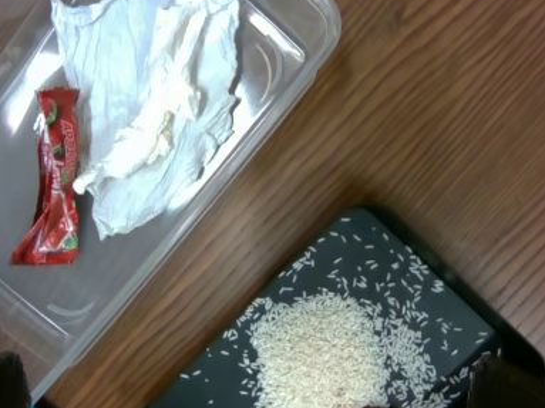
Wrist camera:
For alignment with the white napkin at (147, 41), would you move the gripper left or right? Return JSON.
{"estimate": "left"}
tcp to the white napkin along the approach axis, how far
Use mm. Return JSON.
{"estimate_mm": 271}
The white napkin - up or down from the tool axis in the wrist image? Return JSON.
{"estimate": "up"}
